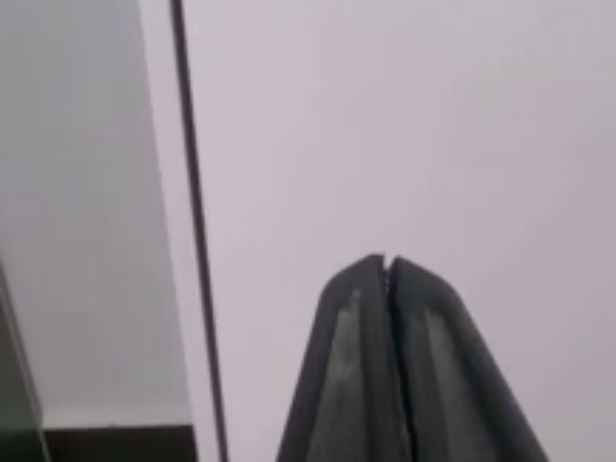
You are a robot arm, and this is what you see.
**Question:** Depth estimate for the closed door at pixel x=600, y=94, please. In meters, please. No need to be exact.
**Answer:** 0.31

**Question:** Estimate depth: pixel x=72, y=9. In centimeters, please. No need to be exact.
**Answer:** 55

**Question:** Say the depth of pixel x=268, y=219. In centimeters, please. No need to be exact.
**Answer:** 33

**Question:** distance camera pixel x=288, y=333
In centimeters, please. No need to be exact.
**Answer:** 35

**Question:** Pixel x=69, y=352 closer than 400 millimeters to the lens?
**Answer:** no

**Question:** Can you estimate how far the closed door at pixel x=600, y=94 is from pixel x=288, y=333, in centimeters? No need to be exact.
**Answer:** 14

